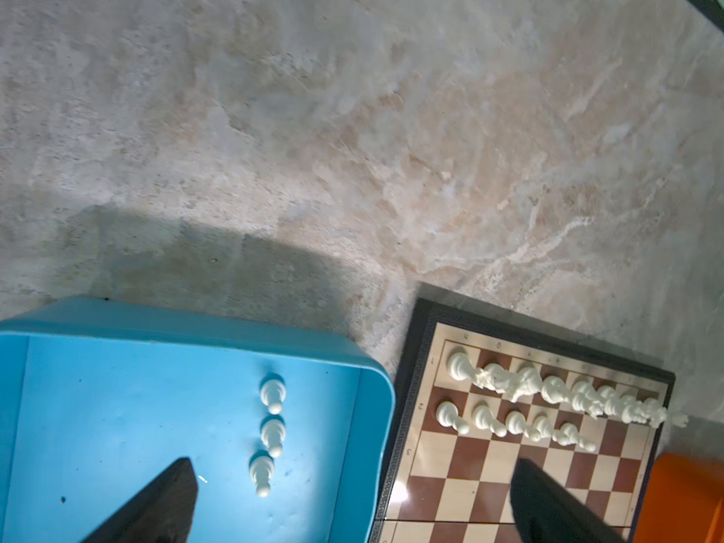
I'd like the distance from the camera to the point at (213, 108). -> 18.7 centimetres
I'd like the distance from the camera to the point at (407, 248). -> 23.3 centimetres
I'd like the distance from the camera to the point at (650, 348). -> 33.1 centimetres
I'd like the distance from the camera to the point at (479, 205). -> 25.1 centimetres
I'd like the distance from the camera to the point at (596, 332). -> 30.4 centimetres
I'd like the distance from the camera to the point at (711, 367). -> 36.7 centimetres
